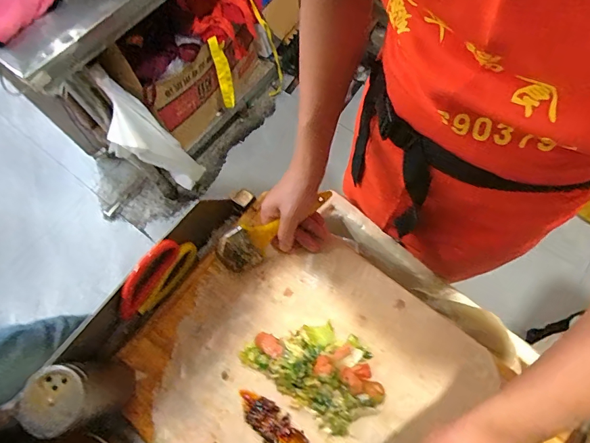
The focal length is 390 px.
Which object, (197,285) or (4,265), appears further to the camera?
(4,265)

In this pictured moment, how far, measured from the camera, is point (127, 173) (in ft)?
4.910

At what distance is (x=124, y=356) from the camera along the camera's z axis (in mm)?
508

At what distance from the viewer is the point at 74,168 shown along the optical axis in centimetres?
163.6

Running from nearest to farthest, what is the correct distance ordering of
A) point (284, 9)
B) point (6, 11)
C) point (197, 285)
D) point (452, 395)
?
point (452, 395) → point (197, 285) → point (6, 11) → point (284, 9)

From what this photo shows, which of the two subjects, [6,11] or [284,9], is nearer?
[6,11]

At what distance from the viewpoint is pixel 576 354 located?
300 millimetres

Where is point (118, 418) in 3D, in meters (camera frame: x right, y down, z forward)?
(-0.205, 0.228, 0.485)

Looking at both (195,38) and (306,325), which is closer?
(306,325)

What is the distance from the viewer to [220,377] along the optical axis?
50.6 cm

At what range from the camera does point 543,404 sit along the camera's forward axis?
29.8cm

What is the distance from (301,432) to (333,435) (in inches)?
1.46

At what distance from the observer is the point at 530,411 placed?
0.999 feet

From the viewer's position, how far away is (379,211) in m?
0.669

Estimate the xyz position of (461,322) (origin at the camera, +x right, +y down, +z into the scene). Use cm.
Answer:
(29.4, 17.6, 69.3)

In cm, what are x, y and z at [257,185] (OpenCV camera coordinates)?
(-14.8, -14.5, 157.2)

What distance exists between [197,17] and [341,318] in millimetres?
1016

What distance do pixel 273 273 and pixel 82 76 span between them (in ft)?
2.129

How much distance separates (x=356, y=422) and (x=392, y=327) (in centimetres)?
11.8

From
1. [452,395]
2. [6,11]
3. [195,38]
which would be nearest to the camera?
[452,395]

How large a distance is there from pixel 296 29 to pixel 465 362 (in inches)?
48.85

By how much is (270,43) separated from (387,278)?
1143 millimetres

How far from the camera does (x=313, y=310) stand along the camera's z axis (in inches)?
20.77
